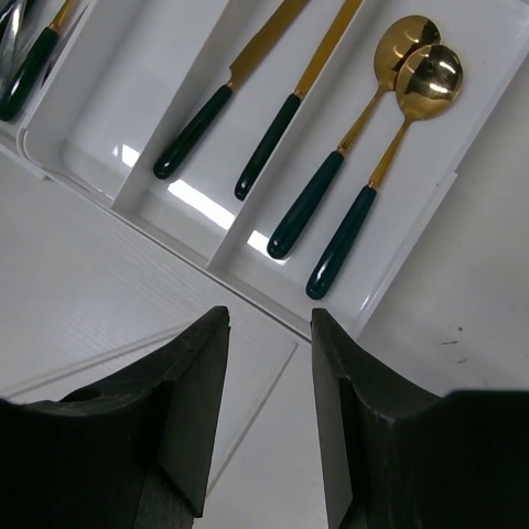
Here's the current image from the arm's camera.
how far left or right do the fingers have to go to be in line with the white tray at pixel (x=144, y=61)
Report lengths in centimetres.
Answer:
Left by 10.2 centimetres.
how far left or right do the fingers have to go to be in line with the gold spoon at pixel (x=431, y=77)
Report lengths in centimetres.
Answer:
Right by 9.8 centimetres.
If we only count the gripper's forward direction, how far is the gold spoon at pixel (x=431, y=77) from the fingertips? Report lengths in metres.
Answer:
0.187 metres.
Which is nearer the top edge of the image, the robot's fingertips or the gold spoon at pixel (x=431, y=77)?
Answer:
The gold spoon at pixel (x=431, y=77).
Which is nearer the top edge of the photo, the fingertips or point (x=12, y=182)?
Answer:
Point (x=12, y=182).
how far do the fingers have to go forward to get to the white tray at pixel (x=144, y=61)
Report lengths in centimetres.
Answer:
24.3 centimetres.
